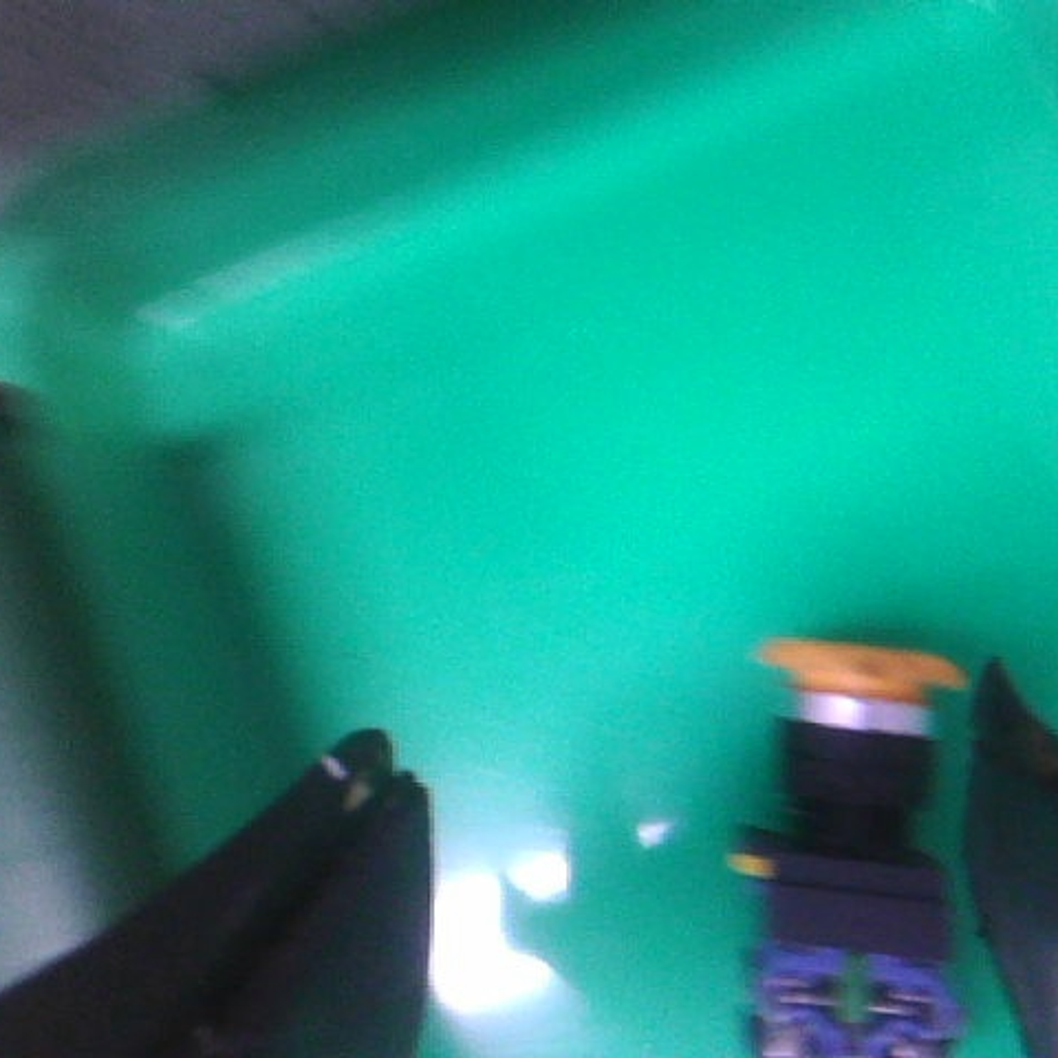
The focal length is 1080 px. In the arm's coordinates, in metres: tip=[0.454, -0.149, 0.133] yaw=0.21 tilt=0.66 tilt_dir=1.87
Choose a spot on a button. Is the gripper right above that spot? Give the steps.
Button: pixel (854, 827)
Spot straight below the gripper: (731, 820)
Error right in the image ~ 0.023 m
Error up in the image ~ -0.002 m
Image right, in the arm's axes = (cos(yaw), sin(yaw)) = (cos(0.21), sin(0.21)) = (0.978, 0.208)
Image up, in the arm's axes = (-sin(yaw), cos(yaw)) = (-0.208, 0.978)
Move = error right * image right + error up * image up = 0.023 * (0.978, 0.208) + (-0.002) * (-0.208, 0.978) = (0.023, 0.003) m
New position = tip + move = (0.454, -0.149) + (0.023, 0.003) = (0.477, -0.146) m
Distance to move = sqrt(0.023**2 + 0.003**2) = 0.023 m
Lined up (within 0.02 m)? 0.023 >= 0.02, so no
